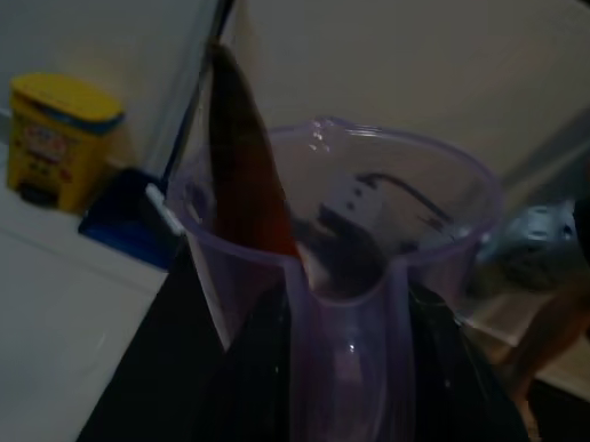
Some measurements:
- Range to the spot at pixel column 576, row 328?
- 106.3 centimeters
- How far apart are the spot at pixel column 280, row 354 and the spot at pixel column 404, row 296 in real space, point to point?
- 2.6 centimeters
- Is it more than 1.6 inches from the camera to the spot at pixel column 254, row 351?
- Yes
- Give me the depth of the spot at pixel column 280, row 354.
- 7.0 centimeters
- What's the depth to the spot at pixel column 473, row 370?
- 6.8 centimeters
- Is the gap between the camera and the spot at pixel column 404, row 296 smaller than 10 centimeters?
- Yes
